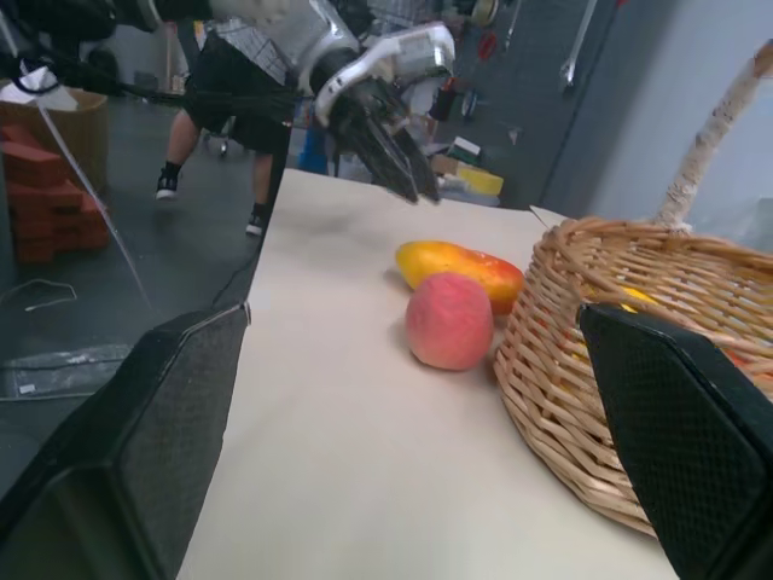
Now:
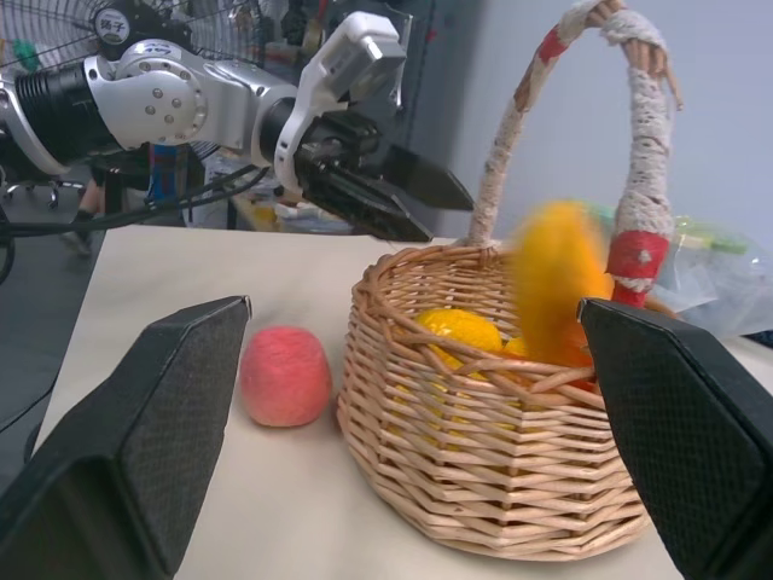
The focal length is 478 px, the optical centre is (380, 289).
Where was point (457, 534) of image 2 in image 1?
[617, 504]
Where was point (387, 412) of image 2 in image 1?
[561, 368]
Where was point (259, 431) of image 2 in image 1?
[418, 368]
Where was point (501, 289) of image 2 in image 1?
[683, 277]
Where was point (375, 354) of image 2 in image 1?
[555, 310]
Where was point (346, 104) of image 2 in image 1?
moved
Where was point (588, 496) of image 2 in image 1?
out of view
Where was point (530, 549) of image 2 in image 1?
hidden
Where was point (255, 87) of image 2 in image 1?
moved
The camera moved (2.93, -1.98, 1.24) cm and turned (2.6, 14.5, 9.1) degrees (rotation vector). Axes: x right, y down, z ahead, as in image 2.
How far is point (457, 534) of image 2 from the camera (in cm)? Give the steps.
Same point in image 1: (617, 504)
Lens distortion: small
With the camera's turn undone = (617, 504) rotated by (-2.6, -14.5, -9.1) degrees = (513, 481)
Disparity in x = 513 - 457 = 56 px
Pixels from centre = 513 - 380 = 133 px
Depth = (focal length * move right - pixels from centre * move ahead) / disparity = (478 * 2.93 - 133 * 1.24) / 56 = (1400.54 - 164.92) / 56 = 1235.62 / 56 = 22.1 cm
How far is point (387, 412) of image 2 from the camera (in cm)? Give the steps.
Same point in image 1: (561, 368)
Lens distortion: small
With the camera's turn undone = (561, 368) rotated by (-2.6, -14.5, -9.1) degrees = (445, 366)
Disparity in x = 445 - 387 = 58 px
Pixels from centre = 445 - 380 = 65 px
Depth = (focal length * move right - pixels from centre * move ahead) / disparity = (478 * 2.93 - 65 * 1.24) / 58 = (1400.54 - 80.6) / 58 = 1319.94 / 58 = 22.8 cm
